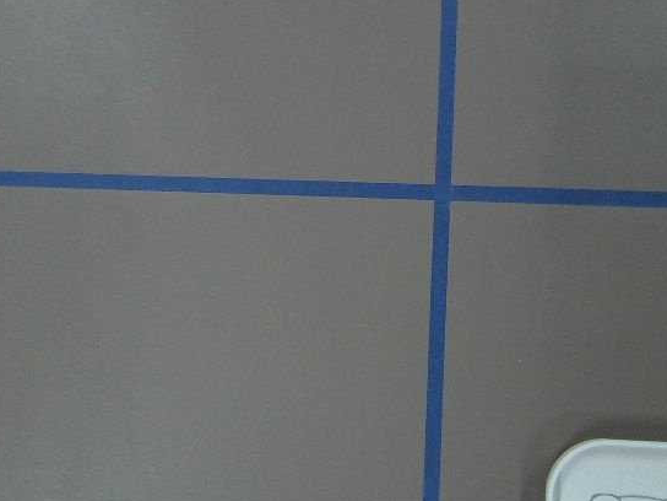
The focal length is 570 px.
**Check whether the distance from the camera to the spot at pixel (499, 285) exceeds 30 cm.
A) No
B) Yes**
B) Yes

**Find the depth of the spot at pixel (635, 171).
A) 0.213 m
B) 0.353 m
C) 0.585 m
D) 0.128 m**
B) 0.353 m

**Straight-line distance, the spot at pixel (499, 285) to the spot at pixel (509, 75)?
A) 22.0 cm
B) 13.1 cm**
B) 13.1 cm

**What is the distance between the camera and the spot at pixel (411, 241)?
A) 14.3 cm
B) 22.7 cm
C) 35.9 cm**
C) 35.9 cm

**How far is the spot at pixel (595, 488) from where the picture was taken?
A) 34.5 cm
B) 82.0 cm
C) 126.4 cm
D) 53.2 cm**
A) 34.5 cm

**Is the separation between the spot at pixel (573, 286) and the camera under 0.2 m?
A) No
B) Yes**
A) No

